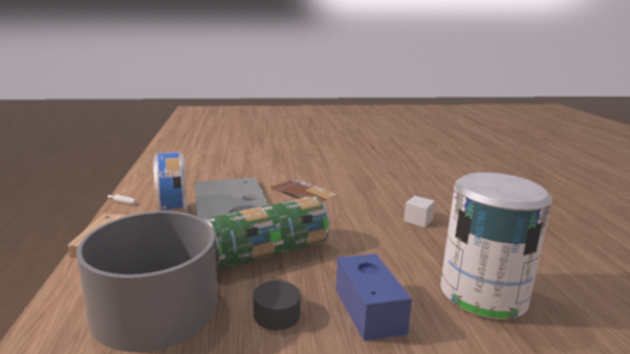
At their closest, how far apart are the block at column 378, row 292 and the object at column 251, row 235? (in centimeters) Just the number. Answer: 6.2
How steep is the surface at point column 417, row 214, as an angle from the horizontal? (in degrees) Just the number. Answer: 90
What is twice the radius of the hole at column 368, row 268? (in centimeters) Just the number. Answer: 1.9
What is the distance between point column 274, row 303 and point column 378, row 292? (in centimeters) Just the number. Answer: 8.6
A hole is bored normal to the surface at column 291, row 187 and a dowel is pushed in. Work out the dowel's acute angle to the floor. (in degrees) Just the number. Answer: 90
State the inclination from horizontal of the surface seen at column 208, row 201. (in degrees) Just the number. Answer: 0
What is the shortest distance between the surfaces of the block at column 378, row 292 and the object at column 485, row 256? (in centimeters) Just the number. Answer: 5.5
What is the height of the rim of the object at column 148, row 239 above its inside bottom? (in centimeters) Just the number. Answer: 6.4
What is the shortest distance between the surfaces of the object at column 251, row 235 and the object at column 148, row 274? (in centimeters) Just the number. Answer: 0.7
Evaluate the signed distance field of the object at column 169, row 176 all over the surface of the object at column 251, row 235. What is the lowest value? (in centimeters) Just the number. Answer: 5.8
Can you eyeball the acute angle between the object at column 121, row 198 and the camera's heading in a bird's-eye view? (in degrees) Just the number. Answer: 71
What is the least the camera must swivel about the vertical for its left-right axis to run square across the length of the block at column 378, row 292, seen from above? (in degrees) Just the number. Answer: 17
